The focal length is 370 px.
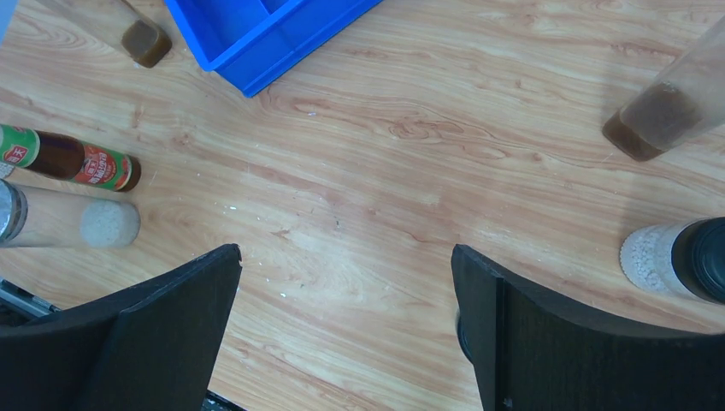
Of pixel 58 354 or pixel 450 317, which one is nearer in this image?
pixel 58 354

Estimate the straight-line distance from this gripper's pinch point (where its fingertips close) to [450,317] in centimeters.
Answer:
27.0

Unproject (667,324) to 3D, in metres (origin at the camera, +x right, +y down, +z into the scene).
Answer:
(0.283, 0.111, 0.334)

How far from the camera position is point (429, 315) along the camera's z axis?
1.262ft

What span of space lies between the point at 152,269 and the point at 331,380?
27.1cm

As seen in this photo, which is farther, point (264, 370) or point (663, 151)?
point (264, 370)

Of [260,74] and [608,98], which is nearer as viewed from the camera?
[608,98]

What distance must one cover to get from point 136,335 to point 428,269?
1.108 feet

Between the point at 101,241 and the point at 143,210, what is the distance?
0.06 m

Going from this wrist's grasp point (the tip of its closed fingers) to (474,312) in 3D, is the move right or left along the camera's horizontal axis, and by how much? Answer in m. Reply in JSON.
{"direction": "right", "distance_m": 0.044}

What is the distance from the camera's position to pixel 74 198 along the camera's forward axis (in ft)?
1.37

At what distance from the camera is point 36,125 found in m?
0.56

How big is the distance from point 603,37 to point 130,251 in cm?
61.8

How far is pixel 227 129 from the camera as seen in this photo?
1.561ft

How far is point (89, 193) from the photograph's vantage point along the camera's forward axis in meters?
0.52

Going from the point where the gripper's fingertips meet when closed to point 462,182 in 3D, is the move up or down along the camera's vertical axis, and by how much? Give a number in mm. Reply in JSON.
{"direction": "up", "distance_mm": 42}

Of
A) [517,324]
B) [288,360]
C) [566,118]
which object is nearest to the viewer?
[517,324]

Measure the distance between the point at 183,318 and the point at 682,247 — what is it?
0.32 metres

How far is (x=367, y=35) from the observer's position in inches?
17.59

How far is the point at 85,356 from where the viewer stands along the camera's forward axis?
2.58 inches

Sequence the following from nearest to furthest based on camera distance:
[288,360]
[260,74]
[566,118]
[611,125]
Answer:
[611,125]
[566,118]
[288,360]
[260,74]

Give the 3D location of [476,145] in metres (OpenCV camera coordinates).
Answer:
(0.127, -0.063, 0.398)

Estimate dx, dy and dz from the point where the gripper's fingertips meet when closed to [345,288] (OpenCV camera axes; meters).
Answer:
(-0.009, 0.075, 0.261)

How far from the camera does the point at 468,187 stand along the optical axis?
0.39 meters

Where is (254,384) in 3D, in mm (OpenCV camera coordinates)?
(-120, 207, 420)

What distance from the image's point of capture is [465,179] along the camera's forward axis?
39.6cm

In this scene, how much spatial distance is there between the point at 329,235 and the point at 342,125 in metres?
0.13
